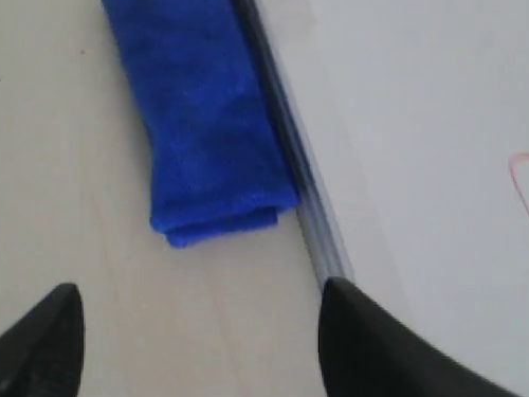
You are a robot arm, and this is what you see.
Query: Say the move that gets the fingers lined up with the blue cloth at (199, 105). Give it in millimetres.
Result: left by 2, then up by 21
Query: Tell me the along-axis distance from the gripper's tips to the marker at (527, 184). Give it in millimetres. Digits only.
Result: 182
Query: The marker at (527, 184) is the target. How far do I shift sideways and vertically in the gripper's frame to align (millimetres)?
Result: right by 189, then down by 37
